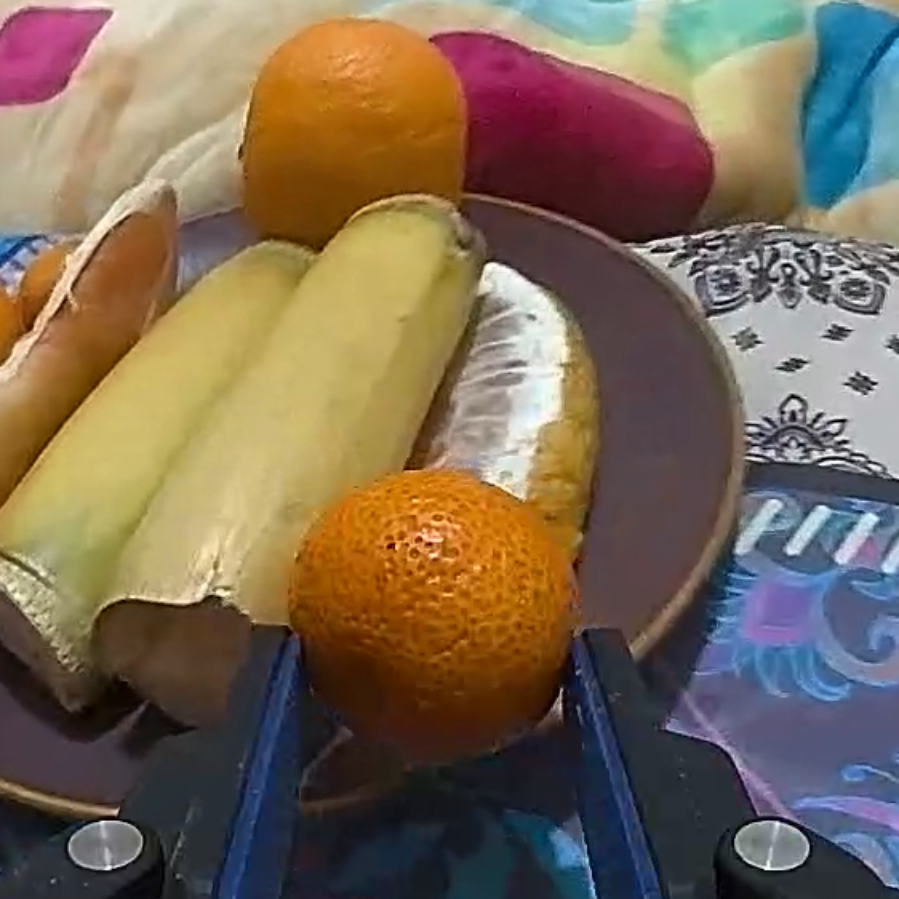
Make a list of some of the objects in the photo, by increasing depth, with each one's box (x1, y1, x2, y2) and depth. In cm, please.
1. yellow corn cob: [98, 197, 483, 723]; 16.0 cm
2. peeled citrus piece: [413, 264, 598, 557]; 17.9 cm

